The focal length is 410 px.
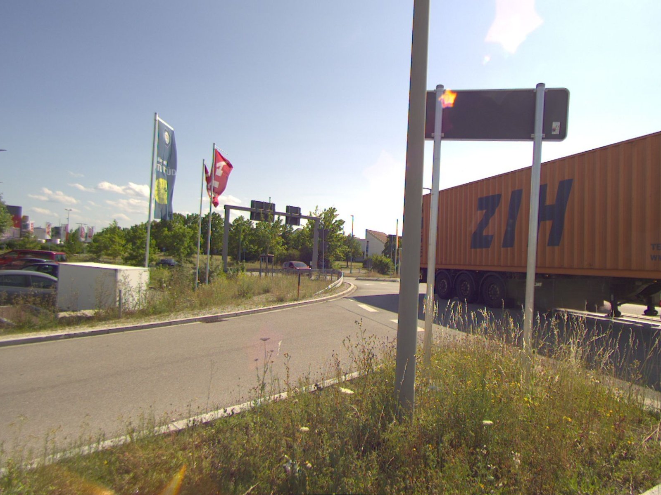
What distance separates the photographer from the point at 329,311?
10108mm

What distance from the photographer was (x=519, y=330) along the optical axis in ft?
26.0

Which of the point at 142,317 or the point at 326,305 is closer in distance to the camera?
the point at 142,317

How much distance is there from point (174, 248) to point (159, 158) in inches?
517

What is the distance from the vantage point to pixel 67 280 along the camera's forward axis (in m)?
13.9

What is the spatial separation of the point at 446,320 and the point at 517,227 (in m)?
4.33

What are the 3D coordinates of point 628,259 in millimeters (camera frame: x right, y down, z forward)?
(6303, 241, 8394)

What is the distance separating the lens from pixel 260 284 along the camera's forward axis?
1648cm

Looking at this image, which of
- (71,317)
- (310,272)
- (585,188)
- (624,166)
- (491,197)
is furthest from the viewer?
(310,272)

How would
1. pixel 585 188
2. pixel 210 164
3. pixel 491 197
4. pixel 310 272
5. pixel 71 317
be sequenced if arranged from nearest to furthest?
1. pixel 585 188
2. pixel 71 317
3. pixel 491 197
4. pixel 210 164
5. pixel 310 272

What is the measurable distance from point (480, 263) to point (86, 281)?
507 inches

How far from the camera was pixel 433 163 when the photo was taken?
4.15 meters

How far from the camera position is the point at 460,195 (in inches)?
553

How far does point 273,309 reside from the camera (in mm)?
10176

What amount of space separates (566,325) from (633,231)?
7.67ft

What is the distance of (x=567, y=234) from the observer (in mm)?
9809

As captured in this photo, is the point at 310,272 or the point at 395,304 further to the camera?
the point at 310,272

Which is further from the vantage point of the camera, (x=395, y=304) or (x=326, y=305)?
(x=395, y=304)

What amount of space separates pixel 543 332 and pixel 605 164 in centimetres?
415

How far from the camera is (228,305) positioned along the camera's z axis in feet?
34.5

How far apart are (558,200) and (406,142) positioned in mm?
8684

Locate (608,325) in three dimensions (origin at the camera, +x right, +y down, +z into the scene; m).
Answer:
(6.18, 1.66, 8.83)

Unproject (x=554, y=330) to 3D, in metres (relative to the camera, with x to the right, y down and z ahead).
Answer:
(4.53, 1.61, 8.07)
